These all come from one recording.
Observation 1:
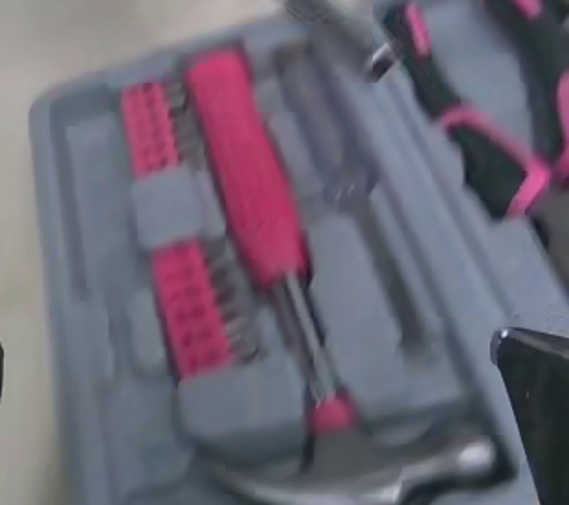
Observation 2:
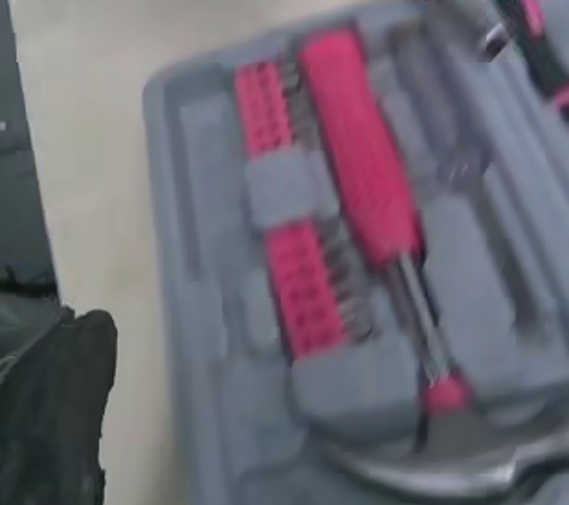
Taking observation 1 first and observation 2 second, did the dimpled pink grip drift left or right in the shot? Right
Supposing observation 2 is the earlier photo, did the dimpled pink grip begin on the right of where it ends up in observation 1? Yes
